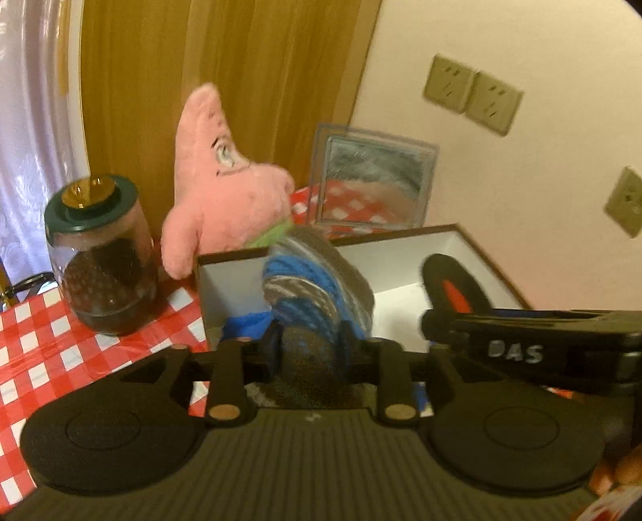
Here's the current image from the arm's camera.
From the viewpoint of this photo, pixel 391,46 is 466 millimetres away.
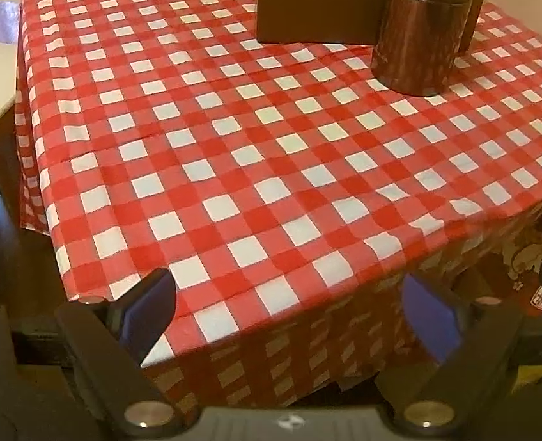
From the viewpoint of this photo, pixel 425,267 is 468 millimetres away.
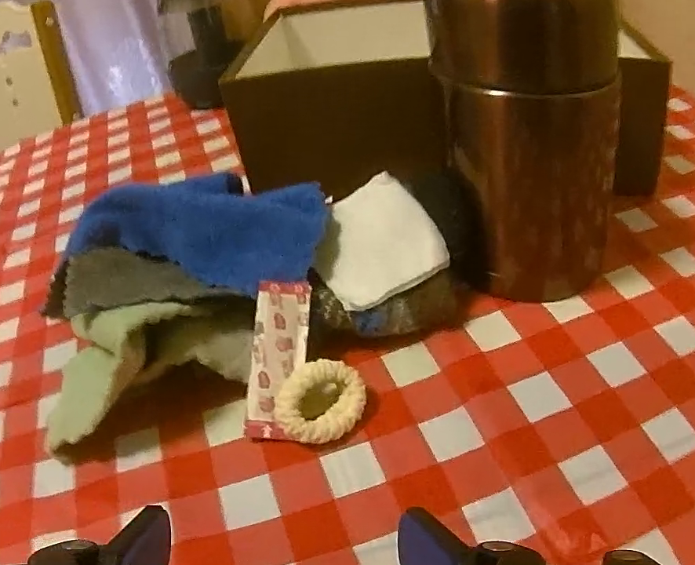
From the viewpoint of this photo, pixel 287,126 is 446 millimetres away.
